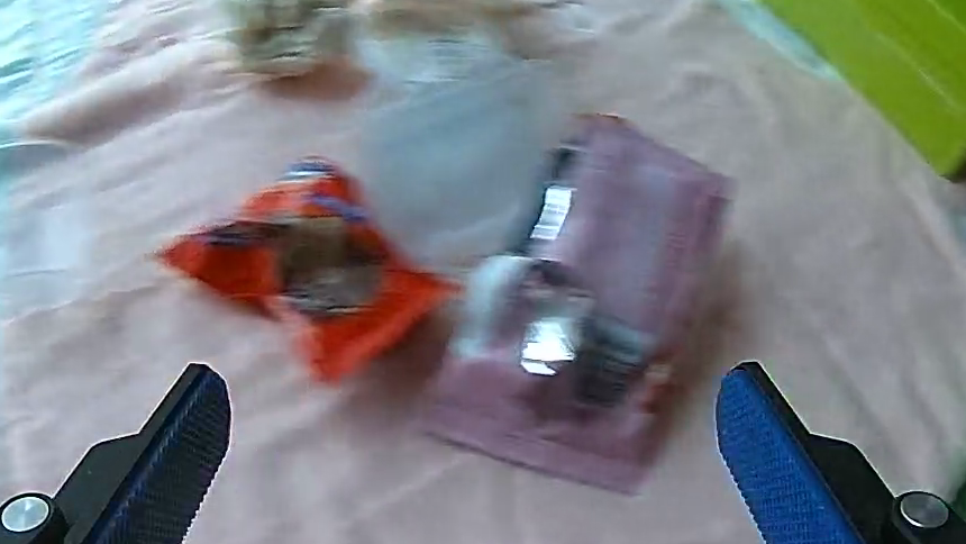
So in this shot, is the orange snack bag at [303, 252] right or left of the pink pouch? Left
Relative to the orange snack bag at [303, 252], is the pink pouch up or down in the image? Down
